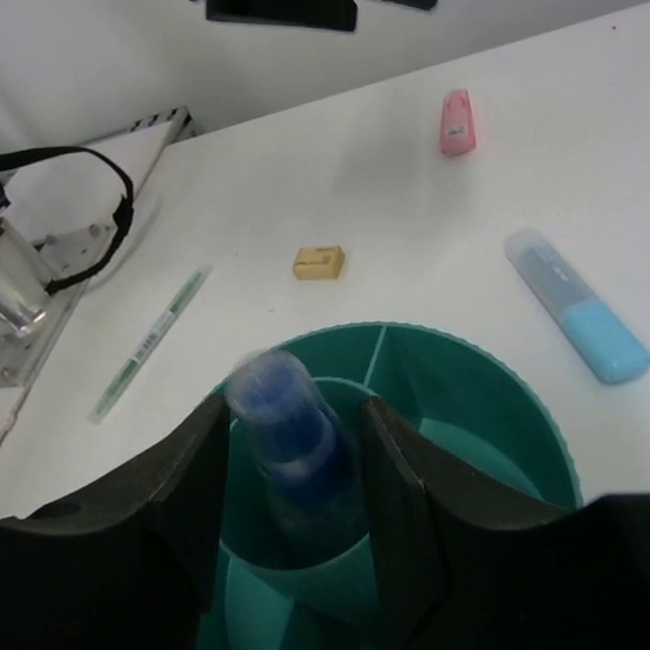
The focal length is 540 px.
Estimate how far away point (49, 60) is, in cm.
69.9
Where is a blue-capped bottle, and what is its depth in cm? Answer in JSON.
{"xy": [303, 450], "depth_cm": 14.1}
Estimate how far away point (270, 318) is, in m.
0.38
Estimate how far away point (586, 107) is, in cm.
40.0
